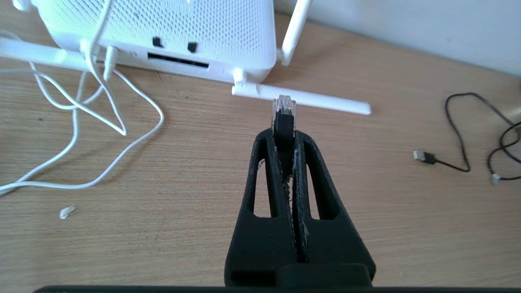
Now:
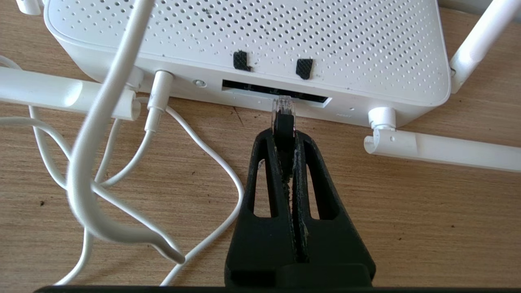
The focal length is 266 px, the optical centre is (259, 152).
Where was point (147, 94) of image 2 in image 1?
[102, 61]
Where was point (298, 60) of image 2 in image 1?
[189, 42]
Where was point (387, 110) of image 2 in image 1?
[241, 71]
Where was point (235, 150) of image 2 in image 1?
[157, 94]
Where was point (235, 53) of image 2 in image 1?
[153, 37]
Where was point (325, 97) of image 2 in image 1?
[207, 65]
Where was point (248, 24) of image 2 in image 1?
[160, 22]
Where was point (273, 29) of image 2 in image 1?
[175, 25]
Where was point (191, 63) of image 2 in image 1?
[128, 42]
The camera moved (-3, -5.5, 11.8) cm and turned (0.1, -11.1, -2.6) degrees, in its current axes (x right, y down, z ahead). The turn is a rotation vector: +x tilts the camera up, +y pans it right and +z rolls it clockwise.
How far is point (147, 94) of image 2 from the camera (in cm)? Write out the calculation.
Same point in image 1: (102, 61)
Lens distortion: small
Without the rotation = (102, 61) rotated by (-0.1, 11.1, 2.6) degrees = (169, 64)
Parallax in y = 64 - 94 = -30 px
Pixels from centre = 64 - 152 = -88 px
Depth = (focal length * move down - pixels from centre * move ahead) / parallax = (266 * (-5.5) - (-88) * 11.8) / (-30) = (-1463 - (-1038.4)) / (-30) = -424.6 / (-30) = 14.2 cm
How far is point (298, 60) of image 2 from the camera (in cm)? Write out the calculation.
Same point in image 1: (189, 42)
Lens distortion: small
Without the rotation = (189, 42) rotated by (-0.1, 11.1, 2.6) degrees = (247, 44)
Parallax in x = 247 - 298 = -51 px
Pixels from centre = 247 - 259 = -12 px
Depth = (focal length * move right - pixels from centre * move ahead) / parallax = (266 * (-3) - (-12) * 11.8) / (-51) = (-798 - (-141.6)) / (-51) = -656.4 / (-51) = 12.9 cm
